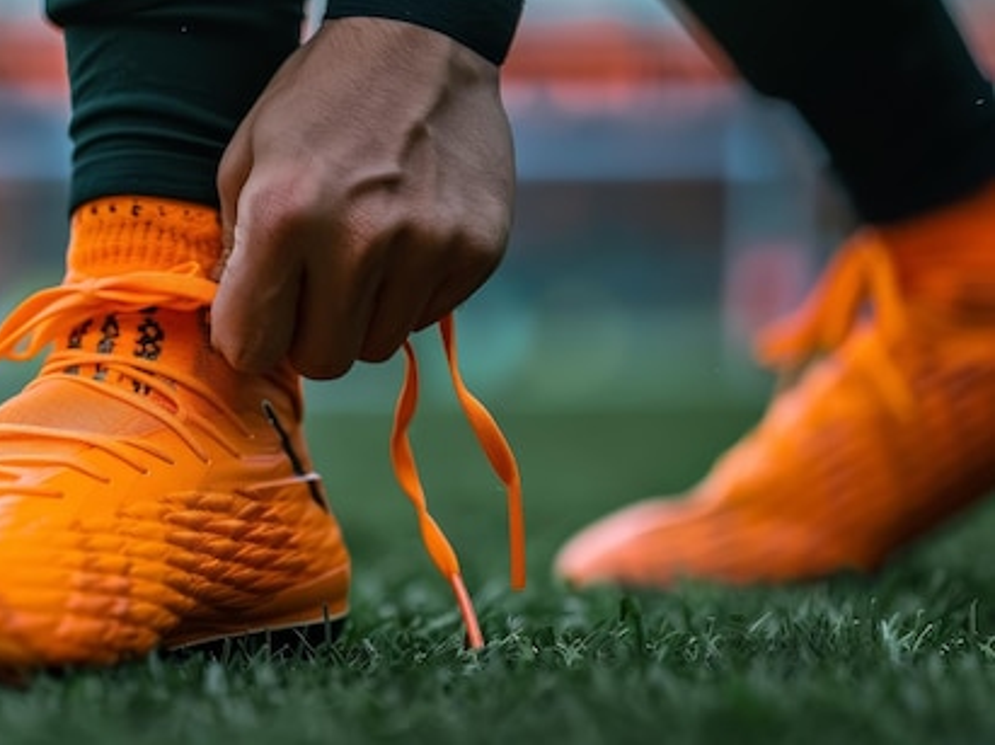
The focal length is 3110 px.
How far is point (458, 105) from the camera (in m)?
1.368
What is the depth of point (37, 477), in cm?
136.9
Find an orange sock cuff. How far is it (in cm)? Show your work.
Location: (141, 235)
Edges: (68, 240), (219, 233)
Size in pixels = √((219 − 68)² + (240 − 233)²) = 151 px
Physical size ≈ 7.0 cm
Depth = focal length × physical size / size in pixels = 3110 × 7.0 / 151 = 144.2 cm
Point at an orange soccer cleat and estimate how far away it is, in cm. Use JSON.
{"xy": [81, 494], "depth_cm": 136.6}
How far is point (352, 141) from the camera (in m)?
1.333
